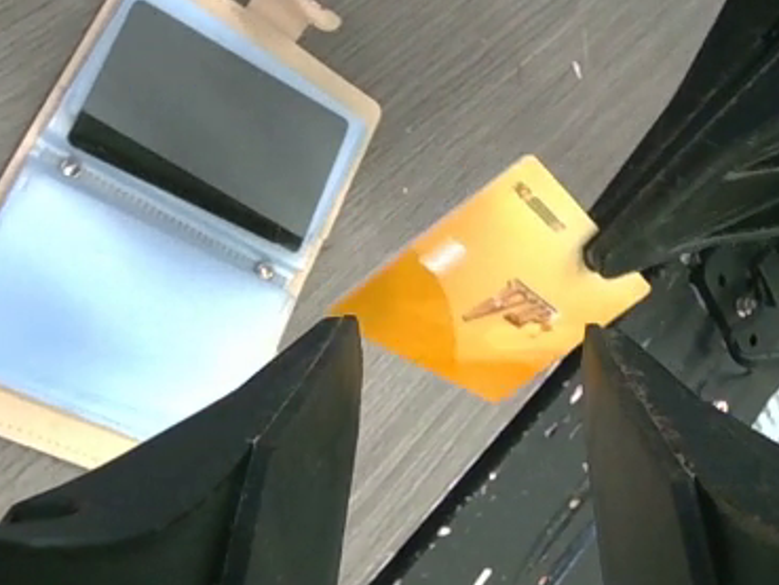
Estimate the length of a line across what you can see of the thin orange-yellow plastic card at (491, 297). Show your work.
Actual span ≈ 5.3 cm
Edges: (409, 361), (591, 220)
Span in pixels = √((591 - 409)² + (361 - 220)²) = 230 px
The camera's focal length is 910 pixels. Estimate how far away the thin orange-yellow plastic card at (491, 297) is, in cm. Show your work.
Distance from the camera = focal length · actual span / span in pixels = 910 · 5.3 / 230 = 21.0 cm
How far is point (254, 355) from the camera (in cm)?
31.2
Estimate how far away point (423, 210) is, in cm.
36.6
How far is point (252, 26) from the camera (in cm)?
32.3
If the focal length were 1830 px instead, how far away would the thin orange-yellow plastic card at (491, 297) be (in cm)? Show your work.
Distance from the camera = focal length · actual span / span in pixels = 1830 · 5.3 / 230 = 42.2 cm
